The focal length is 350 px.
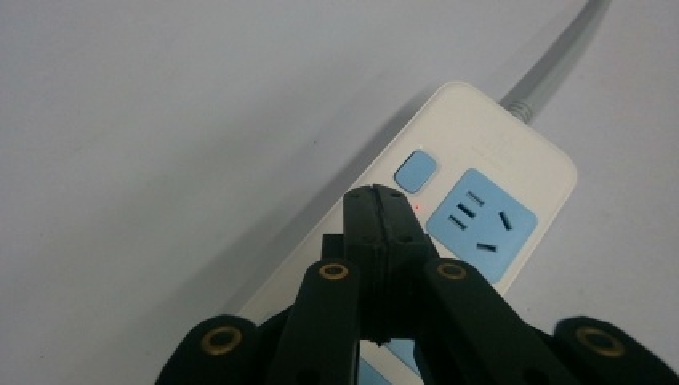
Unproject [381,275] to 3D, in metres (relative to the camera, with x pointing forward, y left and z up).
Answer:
(0.079, -0.010, -0.019)

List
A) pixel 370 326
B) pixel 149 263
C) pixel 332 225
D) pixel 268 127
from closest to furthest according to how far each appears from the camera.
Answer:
pixel 370 326, pixel 332 225, pixel 149 263, pixel 268 127

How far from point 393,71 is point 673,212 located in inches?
6.27

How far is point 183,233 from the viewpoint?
6.35 inches

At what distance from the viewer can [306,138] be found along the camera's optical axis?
17.7 centimetres

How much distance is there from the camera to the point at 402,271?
0.258 ft

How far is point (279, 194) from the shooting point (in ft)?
0.551

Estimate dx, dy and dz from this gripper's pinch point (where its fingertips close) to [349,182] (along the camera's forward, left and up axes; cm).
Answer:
(5.8, 0.5, 1.3)

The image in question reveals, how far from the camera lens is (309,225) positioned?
16.4 cm

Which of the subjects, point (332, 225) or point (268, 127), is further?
point (268, 127)

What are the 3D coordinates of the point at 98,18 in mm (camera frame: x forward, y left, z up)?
(190, 133, 96)

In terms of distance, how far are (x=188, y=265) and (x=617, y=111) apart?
0.236 m

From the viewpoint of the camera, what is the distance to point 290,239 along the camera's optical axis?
162mm

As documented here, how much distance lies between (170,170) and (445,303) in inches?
5.92

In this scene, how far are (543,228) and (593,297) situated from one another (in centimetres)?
5.5

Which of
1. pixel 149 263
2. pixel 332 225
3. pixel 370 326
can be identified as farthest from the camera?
pixel 149 263

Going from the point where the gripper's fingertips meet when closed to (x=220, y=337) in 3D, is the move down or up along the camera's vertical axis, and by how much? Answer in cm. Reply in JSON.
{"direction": "down", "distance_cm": 1.6}

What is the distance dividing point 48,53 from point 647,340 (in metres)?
0.326

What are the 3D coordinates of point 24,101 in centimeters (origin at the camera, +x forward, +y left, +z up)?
(17.4, 15.9, 4.6)

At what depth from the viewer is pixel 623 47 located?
0.658 feet

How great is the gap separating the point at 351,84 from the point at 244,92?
0.186 feet

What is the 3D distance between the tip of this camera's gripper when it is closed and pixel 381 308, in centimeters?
3.9

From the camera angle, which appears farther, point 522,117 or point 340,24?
point 340,24

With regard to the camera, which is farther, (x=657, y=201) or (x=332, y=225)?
(x=657, y=201)

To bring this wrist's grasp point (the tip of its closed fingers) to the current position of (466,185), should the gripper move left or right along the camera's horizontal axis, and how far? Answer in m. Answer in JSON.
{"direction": "right", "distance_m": 0.043}

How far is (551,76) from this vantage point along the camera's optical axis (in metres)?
0.193

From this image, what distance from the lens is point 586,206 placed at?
17.3 centimetres
